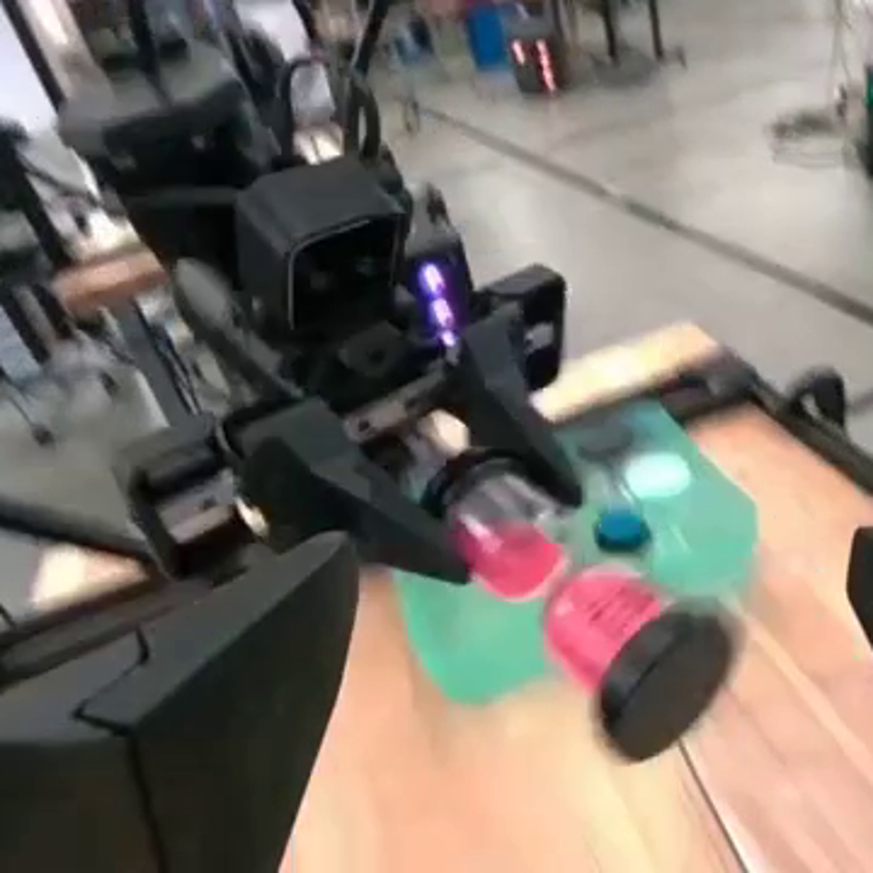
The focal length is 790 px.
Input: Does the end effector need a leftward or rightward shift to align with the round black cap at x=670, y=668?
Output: Right!
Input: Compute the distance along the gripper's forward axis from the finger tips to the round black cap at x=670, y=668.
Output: 2.9 in.
